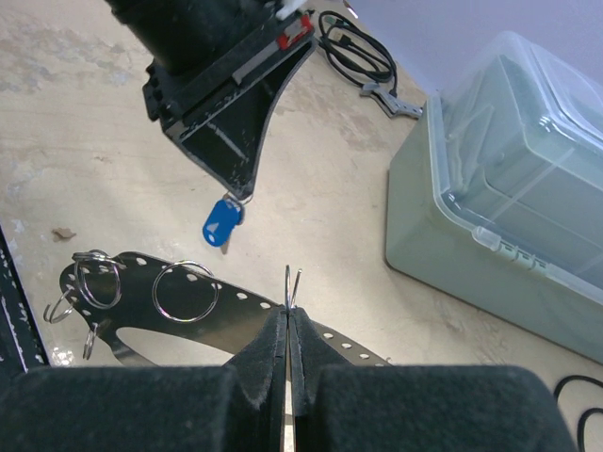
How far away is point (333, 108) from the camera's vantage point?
0.60 m

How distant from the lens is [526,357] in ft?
1.52

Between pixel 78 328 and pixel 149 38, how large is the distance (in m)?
0.20

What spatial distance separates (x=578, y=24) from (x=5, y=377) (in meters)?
0.80

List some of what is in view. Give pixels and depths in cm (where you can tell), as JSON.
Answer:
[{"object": "keyring", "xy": [287, 290]}, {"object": "blue-headed key", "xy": [221, 223], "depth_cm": 31.1}]

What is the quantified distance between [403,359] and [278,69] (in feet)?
0.94

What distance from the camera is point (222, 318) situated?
0.15m

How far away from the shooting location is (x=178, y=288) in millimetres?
149

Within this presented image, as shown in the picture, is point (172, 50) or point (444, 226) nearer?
point (172, 50)

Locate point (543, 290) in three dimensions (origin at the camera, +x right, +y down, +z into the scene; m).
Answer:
(0.243, 0.065, 0.413)

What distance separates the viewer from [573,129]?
1.011 ft

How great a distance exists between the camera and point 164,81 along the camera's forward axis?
22.1cm

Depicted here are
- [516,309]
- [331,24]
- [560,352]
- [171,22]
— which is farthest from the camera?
[331,24]

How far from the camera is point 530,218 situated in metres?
0.36

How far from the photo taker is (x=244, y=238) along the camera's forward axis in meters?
0.39

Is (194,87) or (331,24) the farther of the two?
(331,24)

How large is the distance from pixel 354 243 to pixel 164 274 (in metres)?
0.32

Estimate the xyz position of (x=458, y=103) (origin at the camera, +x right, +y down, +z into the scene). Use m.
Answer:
(0.166, -0.130, 0.437)
